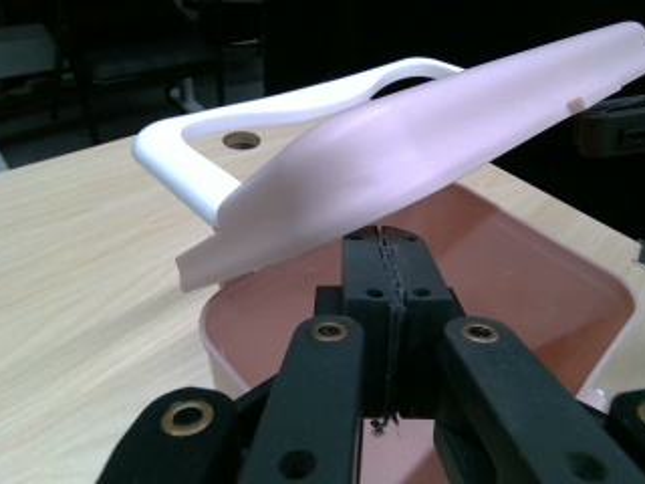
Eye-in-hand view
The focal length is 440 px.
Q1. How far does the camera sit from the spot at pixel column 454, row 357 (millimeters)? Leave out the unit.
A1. 67

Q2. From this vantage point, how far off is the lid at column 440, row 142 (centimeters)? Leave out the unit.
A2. 9.6

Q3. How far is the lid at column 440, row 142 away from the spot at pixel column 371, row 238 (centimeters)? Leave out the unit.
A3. 2.7

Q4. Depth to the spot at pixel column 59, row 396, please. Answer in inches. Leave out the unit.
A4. 12.2

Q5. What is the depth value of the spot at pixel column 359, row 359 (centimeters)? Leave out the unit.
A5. 6.5

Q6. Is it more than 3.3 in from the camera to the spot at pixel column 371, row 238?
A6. Yes.

